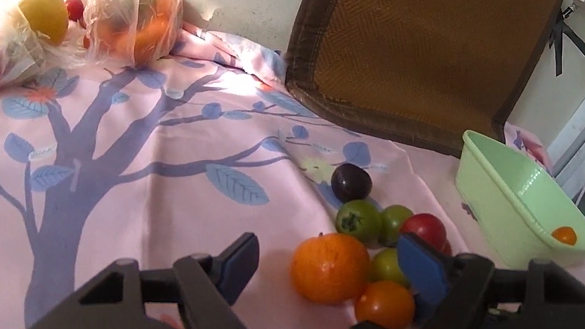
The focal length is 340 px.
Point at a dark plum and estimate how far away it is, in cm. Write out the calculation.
Pixel: (351, 182)
Edges: (331, 185), (370, 178)
Size in pixels = √((370 − 331)² + (185 − 178)²) = 40 px
Actual size ≈ 2.9 cm
Depth = focal length × actual size ÷ size in pixels = 340 × 2.9 ÷ 40 = 24.6 cm
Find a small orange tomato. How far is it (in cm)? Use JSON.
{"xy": [385, 304], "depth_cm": 15.2}
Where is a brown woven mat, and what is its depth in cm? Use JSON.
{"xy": [426, 19], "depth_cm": 38.6}
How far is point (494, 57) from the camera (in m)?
0.445
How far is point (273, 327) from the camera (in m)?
0.142
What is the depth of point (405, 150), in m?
0.360
